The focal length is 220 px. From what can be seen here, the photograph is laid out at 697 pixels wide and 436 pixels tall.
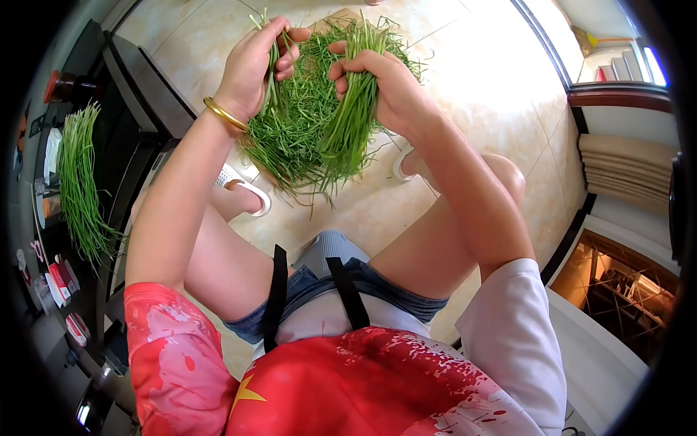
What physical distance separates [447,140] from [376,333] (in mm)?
231

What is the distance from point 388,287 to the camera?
0.390 m

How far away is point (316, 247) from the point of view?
2.302 feet

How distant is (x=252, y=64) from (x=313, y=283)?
393 millimetres

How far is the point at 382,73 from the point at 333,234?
1.926 feet

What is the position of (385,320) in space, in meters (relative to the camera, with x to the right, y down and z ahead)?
(0.061, 0.180, 0.327)

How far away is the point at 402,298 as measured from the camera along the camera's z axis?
0.375 metres

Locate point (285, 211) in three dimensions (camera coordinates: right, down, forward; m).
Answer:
(-0.200, 0.006, 0.704)

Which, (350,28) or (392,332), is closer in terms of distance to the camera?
(392,332)

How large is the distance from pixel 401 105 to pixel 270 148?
20.61 inches

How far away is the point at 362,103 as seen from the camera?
231 millimetres

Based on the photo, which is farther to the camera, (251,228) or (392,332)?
(251,228)

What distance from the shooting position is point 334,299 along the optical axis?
354 mm

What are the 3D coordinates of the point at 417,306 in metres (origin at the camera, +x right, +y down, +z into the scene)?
(0.128, 0.177, 0.368)

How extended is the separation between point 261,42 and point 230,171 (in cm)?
53.1

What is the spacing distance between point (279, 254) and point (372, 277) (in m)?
0.190

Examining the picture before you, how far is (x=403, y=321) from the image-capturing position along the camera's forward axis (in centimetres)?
34.6

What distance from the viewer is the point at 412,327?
1.130 feet

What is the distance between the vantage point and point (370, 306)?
33.9cm

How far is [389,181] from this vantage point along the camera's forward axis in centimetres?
73.4
